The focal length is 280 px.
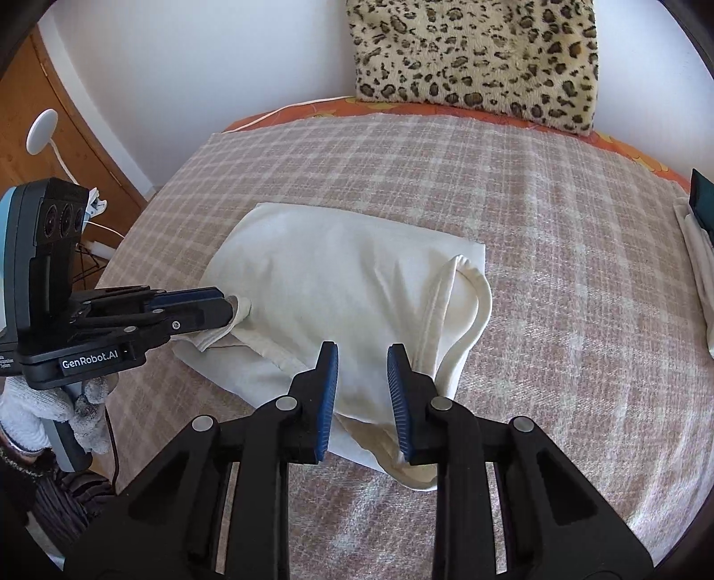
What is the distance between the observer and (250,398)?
145 millimetres

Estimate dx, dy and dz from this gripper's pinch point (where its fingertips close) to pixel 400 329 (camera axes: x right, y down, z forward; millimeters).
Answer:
(20, -13, 2)

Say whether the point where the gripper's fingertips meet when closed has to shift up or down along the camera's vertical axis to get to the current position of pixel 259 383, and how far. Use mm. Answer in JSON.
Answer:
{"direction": "down", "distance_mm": 22}

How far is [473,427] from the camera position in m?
0.064

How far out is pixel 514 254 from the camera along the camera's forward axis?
0.544 feet

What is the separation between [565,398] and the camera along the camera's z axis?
110mm

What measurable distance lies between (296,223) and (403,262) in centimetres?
8.7

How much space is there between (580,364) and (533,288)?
0.189 feet

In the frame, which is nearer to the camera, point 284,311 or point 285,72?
point 284,311

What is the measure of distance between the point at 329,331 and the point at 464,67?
1.216 feet

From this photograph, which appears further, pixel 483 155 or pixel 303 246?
pixel 483 155

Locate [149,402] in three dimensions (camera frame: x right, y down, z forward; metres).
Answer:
(-0.176, 0.101, 0.166)

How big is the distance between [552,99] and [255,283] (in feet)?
1.296

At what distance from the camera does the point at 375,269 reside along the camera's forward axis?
5.96 inches

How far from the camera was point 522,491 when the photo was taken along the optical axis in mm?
42

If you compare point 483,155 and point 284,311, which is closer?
point 284,311

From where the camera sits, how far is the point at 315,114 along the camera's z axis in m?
0.390

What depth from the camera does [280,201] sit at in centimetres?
25.8

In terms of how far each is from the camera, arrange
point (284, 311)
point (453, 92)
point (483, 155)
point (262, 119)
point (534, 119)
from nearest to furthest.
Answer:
point (284, 311)
point (483, 155)
point (534, 119)
point (453, 92)
point (262, 119)

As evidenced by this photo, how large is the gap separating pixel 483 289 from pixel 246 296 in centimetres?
14.2

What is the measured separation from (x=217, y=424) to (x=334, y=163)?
269mm

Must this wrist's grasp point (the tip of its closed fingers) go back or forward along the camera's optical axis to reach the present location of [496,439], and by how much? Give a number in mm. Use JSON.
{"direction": "back", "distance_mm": 67}

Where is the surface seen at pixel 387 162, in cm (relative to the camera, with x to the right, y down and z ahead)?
(2.9, -12.0, 25.5)

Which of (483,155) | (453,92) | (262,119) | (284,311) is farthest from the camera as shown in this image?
(262,119)

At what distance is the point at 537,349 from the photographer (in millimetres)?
130

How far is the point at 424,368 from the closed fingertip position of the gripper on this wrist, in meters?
0.031

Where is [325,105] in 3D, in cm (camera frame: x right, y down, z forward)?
(-5.8, -31.0, 40.8)
